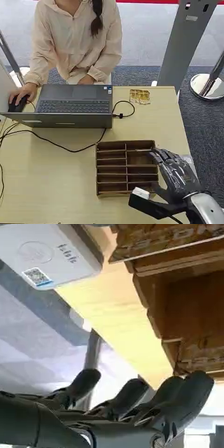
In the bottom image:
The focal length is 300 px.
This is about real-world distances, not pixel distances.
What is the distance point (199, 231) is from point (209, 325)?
8.0 centimetres

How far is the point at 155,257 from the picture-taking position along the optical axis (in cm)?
17.6

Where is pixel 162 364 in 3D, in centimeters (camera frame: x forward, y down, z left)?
(53.3, 5.2, -9.1)

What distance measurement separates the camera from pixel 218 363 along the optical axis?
16.4 centimetres

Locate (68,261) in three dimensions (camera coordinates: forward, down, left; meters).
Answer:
(0.288, -0.069, 0.039)

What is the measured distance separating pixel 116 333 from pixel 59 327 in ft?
5.493

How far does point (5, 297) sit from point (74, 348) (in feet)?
2.195

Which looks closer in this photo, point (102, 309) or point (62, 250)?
point (62, 250)

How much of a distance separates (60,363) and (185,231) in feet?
8.405

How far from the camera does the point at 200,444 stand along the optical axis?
3.272 meters

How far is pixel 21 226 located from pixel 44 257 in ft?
0.122

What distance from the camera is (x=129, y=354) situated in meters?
0.511

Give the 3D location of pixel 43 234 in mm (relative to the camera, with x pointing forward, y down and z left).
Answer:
(264, -86, 58)

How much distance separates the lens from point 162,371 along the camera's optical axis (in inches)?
22.00

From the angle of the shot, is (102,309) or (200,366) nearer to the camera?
(200,366)

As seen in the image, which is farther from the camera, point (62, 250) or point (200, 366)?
point (62, 250)

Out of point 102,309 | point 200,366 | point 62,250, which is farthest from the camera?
point 102,309

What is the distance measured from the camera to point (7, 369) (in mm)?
2937

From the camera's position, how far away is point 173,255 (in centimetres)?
17.0

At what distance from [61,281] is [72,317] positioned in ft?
5.373

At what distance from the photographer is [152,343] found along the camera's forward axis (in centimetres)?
46.8

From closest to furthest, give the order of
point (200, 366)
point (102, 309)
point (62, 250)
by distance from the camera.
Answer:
point (200, 366) < point (62, 250) < point (102, 309)

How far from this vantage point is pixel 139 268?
0.180 m
